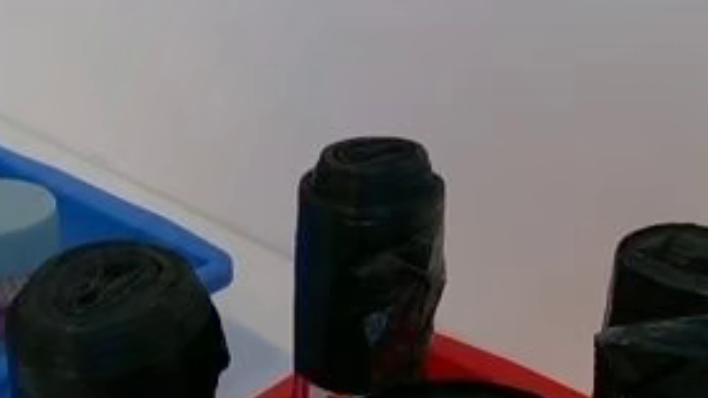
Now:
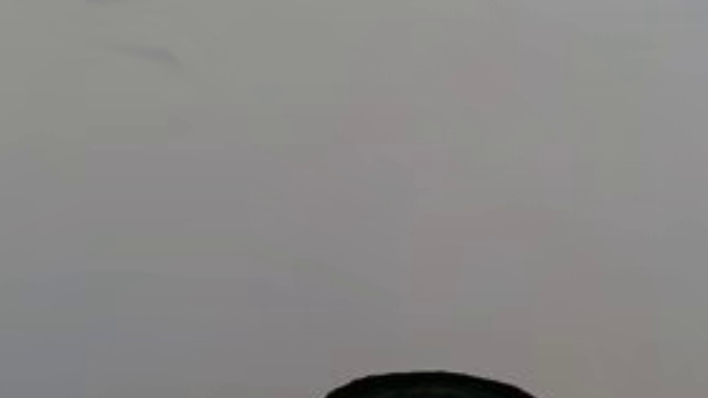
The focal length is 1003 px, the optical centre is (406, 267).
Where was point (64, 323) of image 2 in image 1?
out of view
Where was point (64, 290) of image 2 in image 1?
out of view
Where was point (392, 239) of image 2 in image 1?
out of view
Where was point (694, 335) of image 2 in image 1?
out of view
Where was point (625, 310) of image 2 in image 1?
out of view
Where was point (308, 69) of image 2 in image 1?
out of view
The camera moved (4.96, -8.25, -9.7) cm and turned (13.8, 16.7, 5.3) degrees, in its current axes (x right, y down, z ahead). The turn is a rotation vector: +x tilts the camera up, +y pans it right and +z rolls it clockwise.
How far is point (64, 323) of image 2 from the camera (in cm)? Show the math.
In image 1: out of view, so can't triangulate
Depth by eye ≈ 52.7 cm
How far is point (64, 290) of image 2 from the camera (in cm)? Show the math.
In image 1: out of view, so can't triangulate
Depth by eye ≈ 52.3 cm
